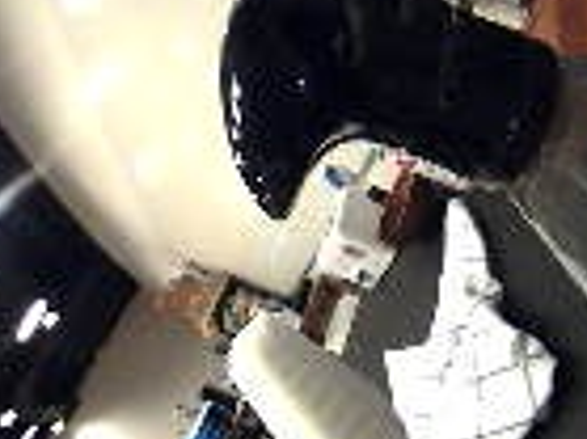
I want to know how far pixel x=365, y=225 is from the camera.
90.6 centimeters
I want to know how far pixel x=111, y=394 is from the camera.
471.8 centimeters
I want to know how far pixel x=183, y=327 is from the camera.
560.6 centimeters
